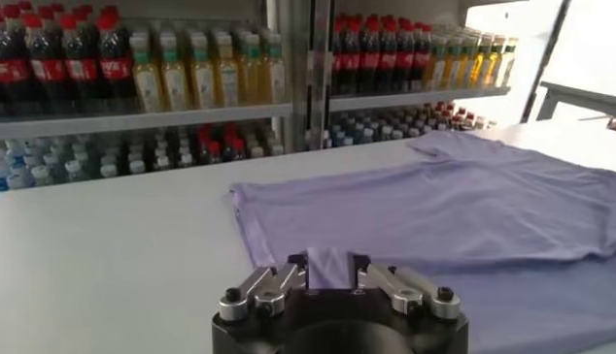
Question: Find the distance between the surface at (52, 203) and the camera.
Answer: 37.2 cm

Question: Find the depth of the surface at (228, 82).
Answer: 94.2 cm

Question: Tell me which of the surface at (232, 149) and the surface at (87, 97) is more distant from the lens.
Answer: The surface at (232, 149)

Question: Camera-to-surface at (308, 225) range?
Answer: 35.8 cm

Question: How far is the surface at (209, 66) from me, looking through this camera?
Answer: 90.6 cm

